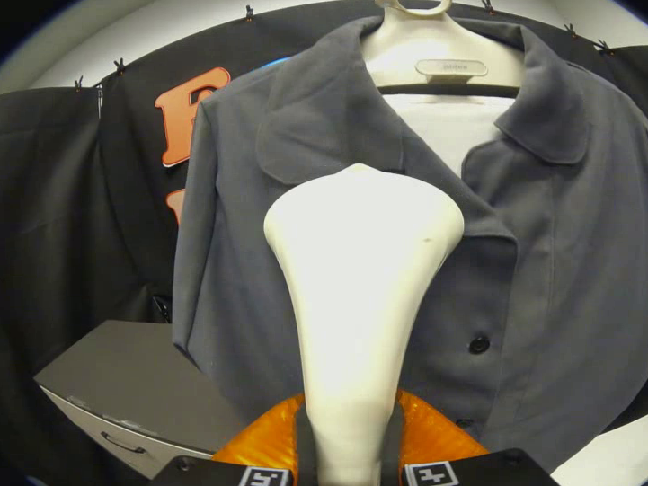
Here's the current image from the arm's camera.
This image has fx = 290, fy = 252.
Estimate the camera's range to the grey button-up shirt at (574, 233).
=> 14 cm.
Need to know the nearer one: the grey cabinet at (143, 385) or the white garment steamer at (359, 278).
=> The white garment steamer.
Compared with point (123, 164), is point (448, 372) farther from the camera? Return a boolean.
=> False
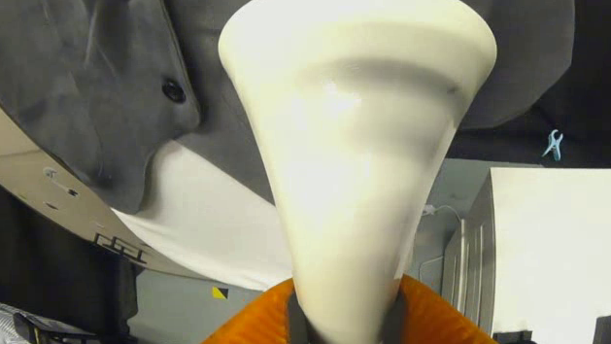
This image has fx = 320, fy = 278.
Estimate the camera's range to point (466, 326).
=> 9 cm.
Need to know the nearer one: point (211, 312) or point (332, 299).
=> Point (332, 299).
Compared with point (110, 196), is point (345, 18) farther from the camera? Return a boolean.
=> False
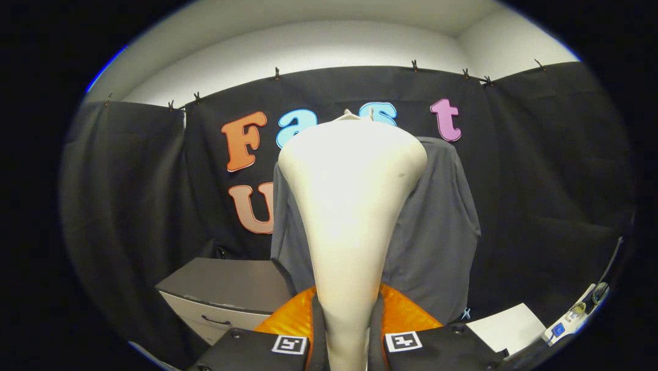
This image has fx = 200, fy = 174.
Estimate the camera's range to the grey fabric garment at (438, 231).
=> 37 cm.
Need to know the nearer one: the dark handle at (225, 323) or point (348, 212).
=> Point (348, 212).
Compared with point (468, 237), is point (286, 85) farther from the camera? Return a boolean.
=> True
